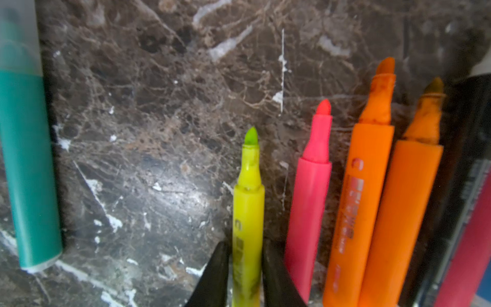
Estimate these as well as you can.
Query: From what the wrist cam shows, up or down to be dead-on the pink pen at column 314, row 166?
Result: up
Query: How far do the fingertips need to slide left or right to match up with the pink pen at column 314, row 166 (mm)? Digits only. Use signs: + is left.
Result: -30
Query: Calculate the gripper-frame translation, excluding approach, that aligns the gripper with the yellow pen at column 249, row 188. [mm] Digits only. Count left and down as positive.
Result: -2, -39
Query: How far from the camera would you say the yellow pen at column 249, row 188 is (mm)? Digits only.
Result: 78
